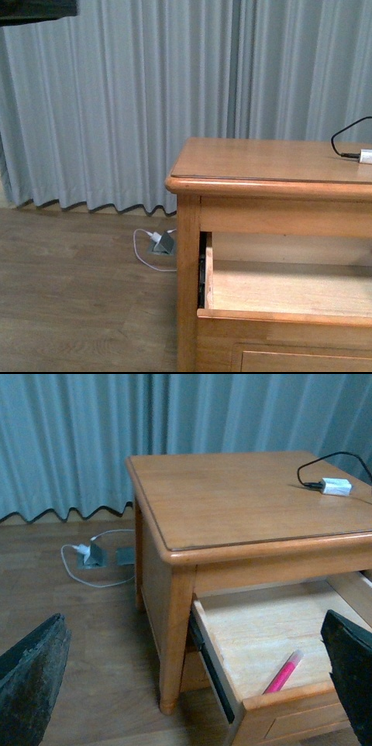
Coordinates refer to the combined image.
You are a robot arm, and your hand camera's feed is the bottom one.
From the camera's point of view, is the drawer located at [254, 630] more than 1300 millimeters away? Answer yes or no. no
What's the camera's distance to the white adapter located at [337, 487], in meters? 0.634 meters
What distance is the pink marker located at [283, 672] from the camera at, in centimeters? 50.6 centimeters
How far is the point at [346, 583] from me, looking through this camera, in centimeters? 68.0 centimeters
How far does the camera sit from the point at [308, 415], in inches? 56.0 inches
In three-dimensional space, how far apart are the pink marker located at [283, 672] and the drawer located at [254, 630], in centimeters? 10.3 centimeters
